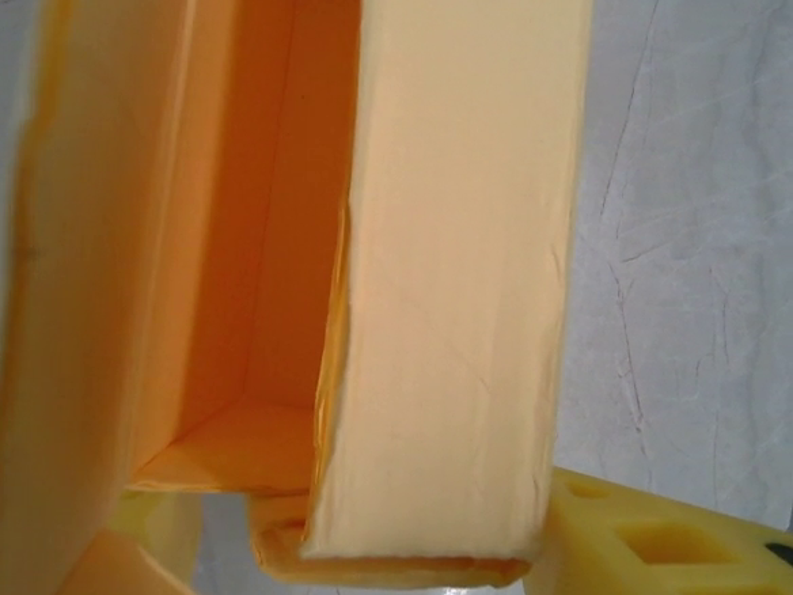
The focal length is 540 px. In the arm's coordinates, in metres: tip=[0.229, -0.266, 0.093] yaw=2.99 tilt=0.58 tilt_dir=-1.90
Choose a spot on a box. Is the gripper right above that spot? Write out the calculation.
Box: pixel (454, 264)
Spot straight below the gripper: (355, 494)
Gap right in the image ≈ 0.009 m
Gap up in the image ≈ 0.036 m
Image right, in the arm's axes = (cos(yaw), sin(yaw)) = (cos(2.99), sin(2.99)) = (-0.989, 0.151)
Image up, in the arm's axes = (-sin(yaw), cos(yaw)) = (-0.151, -0.989)
Move = gap right · image right + gap up · image up = 0.009 · (-0.989, 0.151) + 0.036 · (-0.151, -0.989) = (-0.014, -0.034) m
Goal = tip + move = (0.229, -0.266) + (-0.014, -0.034) = (0.215, -0.300) m
Length of the move = √((-0.014)² + (-0.034)²) = 0.037 m
Lined up (within 0.02 m)? 0.037 ≥ 0.02, so no
